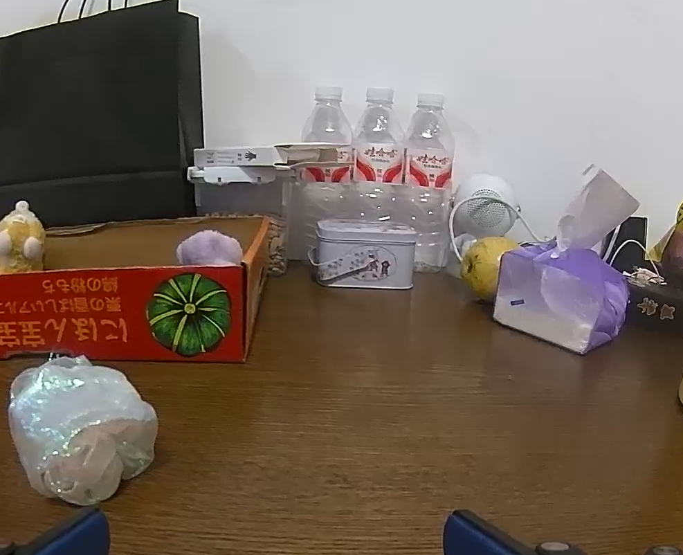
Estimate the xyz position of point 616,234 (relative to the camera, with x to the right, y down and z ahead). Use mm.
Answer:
(368, -75, 620)

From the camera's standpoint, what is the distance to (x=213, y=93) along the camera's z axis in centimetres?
62.8

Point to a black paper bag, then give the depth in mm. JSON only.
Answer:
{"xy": [97, 115], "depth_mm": 517}

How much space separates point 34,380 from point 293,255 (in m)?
0.457

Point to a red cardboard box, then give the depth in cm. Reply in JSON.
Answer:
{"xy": [70, 322], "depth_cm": 33.1}

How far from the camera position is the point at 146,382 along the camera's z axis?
31.5cm

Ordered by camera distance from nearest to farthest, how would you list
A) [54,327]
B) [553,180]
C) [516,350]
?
[54,327]
[516,350]
[553,180]

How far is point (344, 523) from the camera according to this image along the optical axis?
20.1 centimetres

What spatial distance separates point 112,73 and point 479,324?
18.36 inches

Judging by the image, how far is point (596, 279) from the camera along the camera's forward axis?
44.1 cm

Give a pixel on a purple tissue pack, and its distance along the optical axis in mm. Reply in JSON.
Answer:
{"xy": [558, 298], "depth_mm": 426}

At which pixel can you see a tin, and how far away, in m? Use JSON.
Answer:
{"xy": [364, 253], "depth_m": 0.546}

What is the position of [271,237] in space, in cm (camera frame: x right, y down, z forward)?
(-7.6, -4.5, 56.3)

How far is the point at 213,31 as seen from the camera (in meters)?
0.606

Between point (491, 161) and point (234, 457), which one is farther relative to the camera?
point (491, 161)

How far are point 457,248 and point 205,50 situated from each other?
0.408m

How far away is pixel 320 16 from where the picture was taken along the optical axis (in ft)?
1.993

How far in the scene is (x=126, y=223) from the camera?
0.537 meters

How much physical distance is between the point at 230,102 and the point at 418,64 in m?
0.244

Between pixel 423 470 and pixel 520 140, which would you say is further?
pixel 520 140

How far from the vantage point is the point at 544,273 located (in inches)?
17.02
